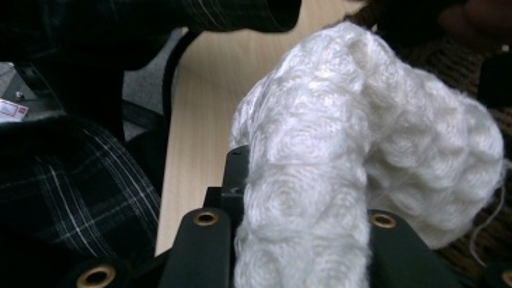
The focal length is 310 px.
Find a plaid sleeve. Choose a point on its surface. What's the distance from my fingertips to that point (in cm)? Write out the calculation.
Where the fingertips would meet: at (270, 165), depth ≈ 11.2 cm
Plaid sleeve: at (46, 173), depth ≈ 23.4 cm
Forward = object depth − fingertip depth = 23.4 − 11.2 = 12.2 cm
Right of the fingertips ≈ -16.3 cm
Down from the fingertips ≈ 1.4 cm
Total distance = √(forward² + right² + down²) = √(12.2² + (-16.3)² + 1.4²) = 20.4 cm
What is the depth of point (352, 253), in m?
0.061
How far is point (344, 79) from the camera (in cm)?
7.7
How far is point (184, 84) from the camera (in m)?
0.286
